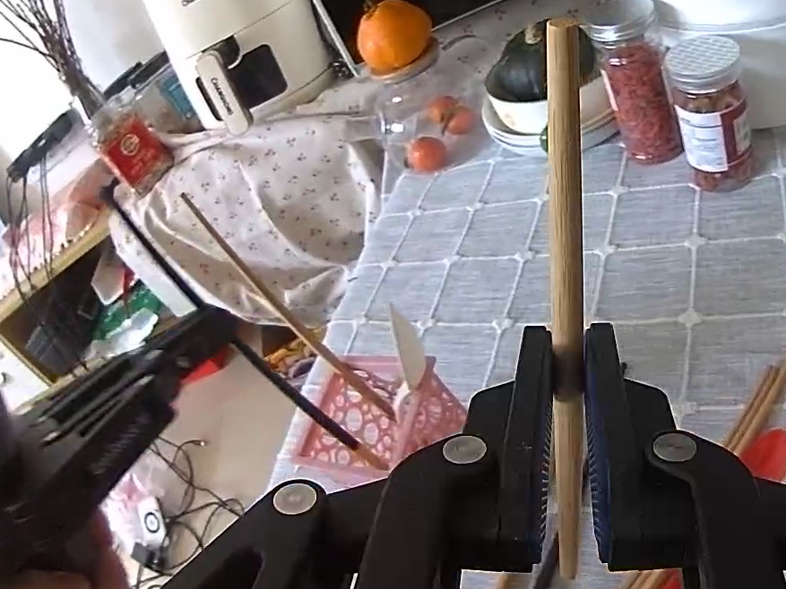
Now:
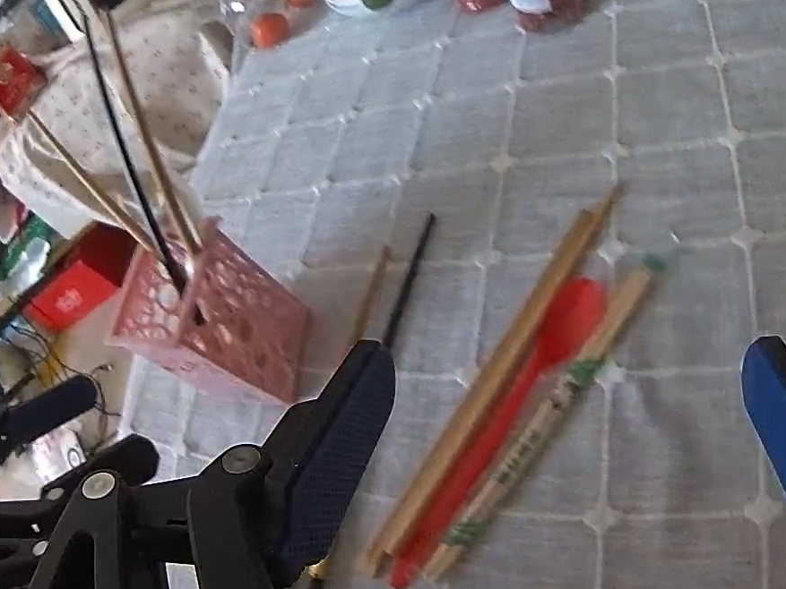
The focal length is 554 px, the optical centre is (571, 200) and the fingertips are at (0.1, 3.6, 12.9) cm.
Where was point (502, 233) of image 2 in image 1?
[693, 385]
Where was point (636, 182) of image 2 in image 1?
out of view
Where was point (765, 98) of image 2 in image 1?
out of view
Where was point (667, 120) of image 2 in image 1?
out of view
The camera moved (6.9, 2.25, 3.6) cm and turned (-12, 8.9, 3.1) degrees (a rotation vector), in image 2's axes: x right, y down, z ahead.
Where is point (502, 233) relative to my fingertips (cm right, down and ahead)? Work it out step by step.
Same point in image 1: (693, 385)
Lens distortion: too large to triangulate
Depth ≈ 32.2 cm
Right of the camera = (x − centre x) × depth ÷ focal length = (502 − 571) × 32.2 ÷ 554 = -4.0 cm
Down from the camera = (y − centre y) × depth ÷ focal length = (233 − 200) × 32.2 ÷ 554 = 1.9 cm
From the fingertips = (right, down, depth) − fingertips = (-4.0, 1.9, 32.2) − (0.1, 3.6, 12.9) = (-4.1, -1.7, 19.3) cm
Between the fingers? no
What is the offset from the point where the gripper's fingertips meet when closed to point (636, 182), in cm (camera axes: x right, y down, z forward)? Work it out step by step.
Same point in image 1: out of view, so can't triangulate
Depth ≈ 31.9 cm
Right of the camera = (x − centre x) × depth ÷ focal length = (636 − 571) × 31.9 ÷ 554 = 3.7 cm
Down from the camera = (y − centre y) × depth ÷ focal length = (182 − 200) × 31.9 ÷ 554 = -1.0 cm
From the fingertips = (right, down, depth) − fingertips = (3.7, -1.0, 31.9) − (0.1, 3.6, 12.9) = (3.6, -4.6, 19.0) cm
Between the fingers? no
